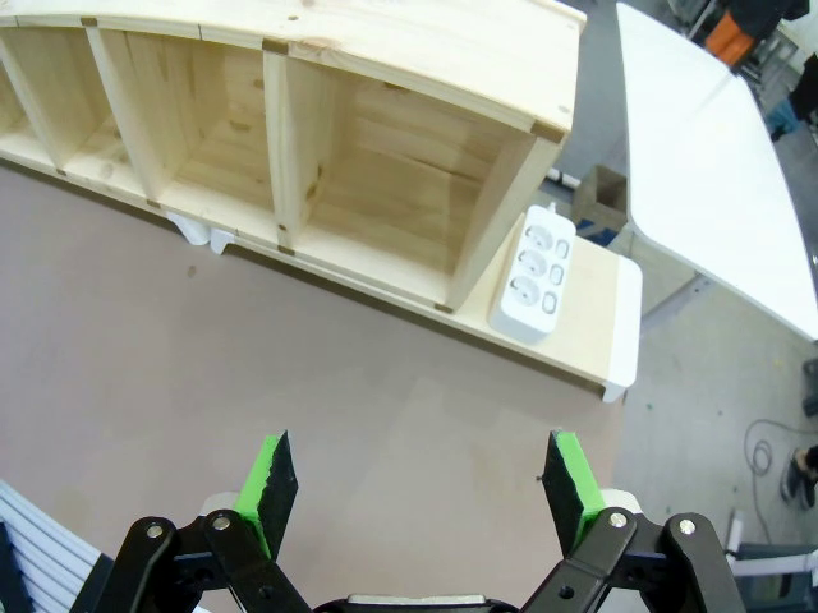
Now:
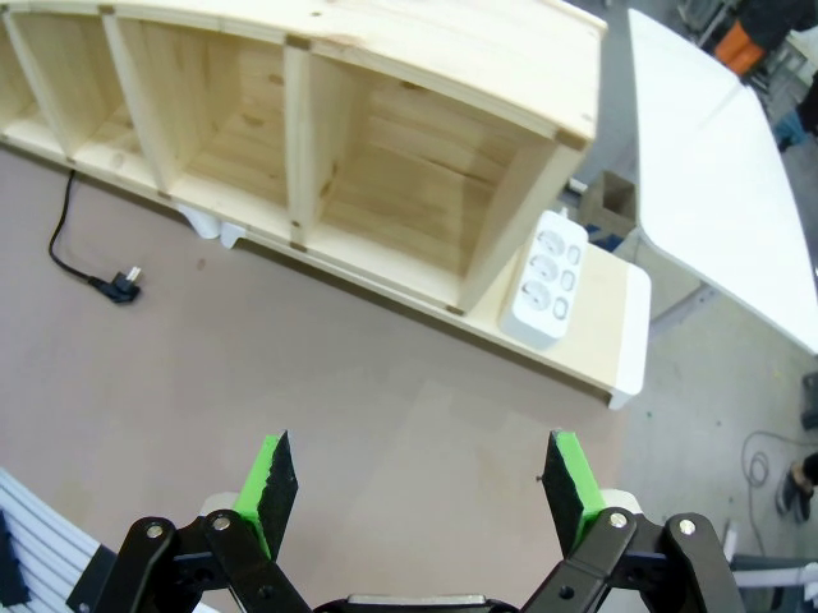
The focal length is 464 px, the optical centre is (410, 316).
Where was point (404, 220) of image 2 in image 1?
[392, 220]
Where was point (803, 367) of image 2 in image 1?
[803, 354]
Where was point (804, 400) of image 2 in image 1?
[805, 387]
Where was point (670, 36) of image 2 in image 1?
[659, 29]
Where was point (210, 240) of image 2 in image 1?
[200, 247]
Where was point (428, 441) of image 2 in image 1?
[422, 439]
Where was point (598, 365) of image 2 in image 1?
[591, 359]
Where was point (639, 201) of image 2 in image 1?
[630, 194]
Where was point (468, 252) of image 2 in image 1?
[455, 250]
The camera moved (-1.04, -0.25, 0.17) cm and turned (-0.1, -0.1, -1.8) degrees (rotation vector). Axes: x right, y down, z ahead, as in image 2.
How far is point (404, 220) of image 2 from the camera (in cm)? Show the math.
Match in image 1: (392, 220)
Lens distortion: small
With the camera's turn undone = (392, 220) rotated by (0.1, 0.1, 1.8) degrees = (396, 219)
Parallax in x = 396 − 404 = -8 px, too small to triangulate
Estimated depth ≈ 53.9 cm
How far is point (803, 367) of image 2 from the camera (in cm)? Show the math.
Match in image 1: (803, 354)
Lens distortion: too large to triangulate
Estimated depth ≈ 192.6 cm
